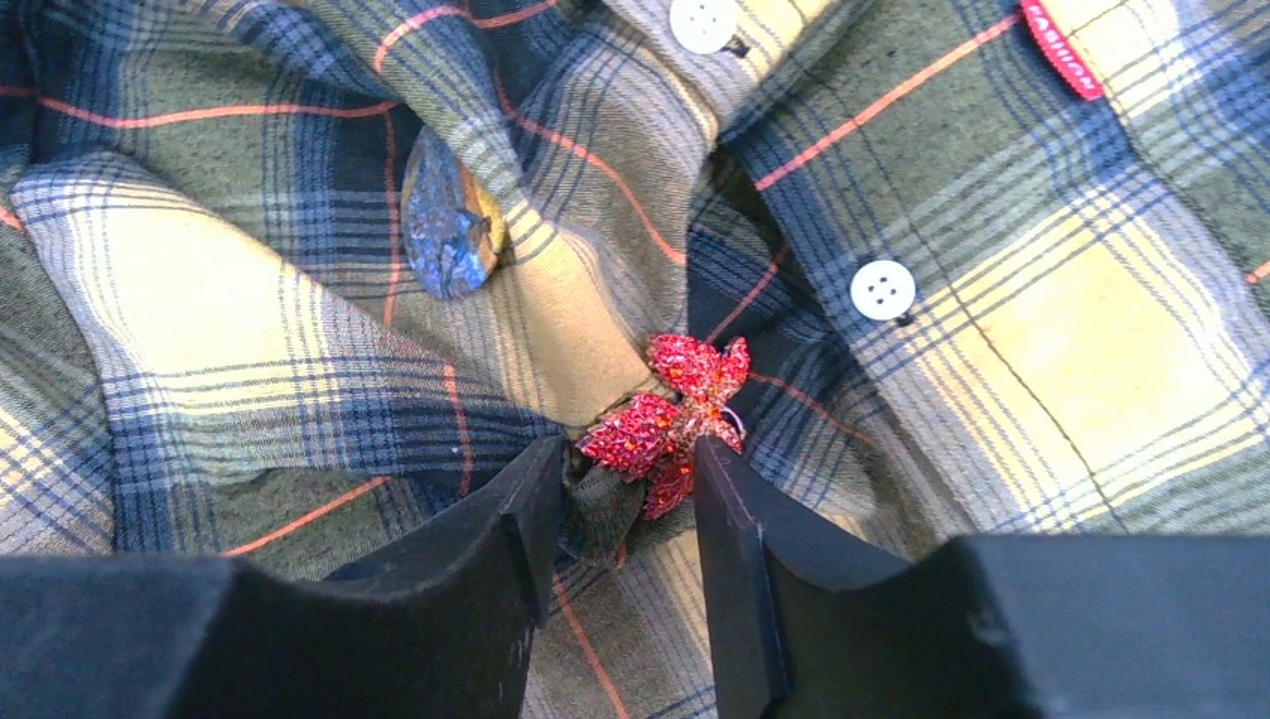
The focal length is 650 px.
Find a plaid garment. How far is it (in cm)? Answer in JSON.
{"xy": [258, 403], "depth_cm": 13.1}
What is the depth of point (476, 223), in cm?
14.3
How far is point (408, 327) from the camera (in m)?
0.150
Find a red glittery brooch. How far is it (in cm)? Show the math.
Pixel: (641, 438)
Edges: (617, 469), (746, 346)
Size in the image = sqrt((746 - 617)^2 + (469 - 346)^2) = 178 px
Physical size: about 4.0 cm
Distance = focal length * physical size / size in the image = 650 * 4.0 / 178 = 14.6 cm
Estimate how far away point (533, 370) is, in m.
0.147
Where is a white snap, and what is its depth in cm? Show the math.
Pixel: (884, 288)
Edges: (849, 290), (914, 290)
Size in the image = 914 - 849 = 65 px
Physical size: about 1.3 cm
Distance = focal length * physical size / size in the image = 650 * 1.3 / 65 = 13.0 cm
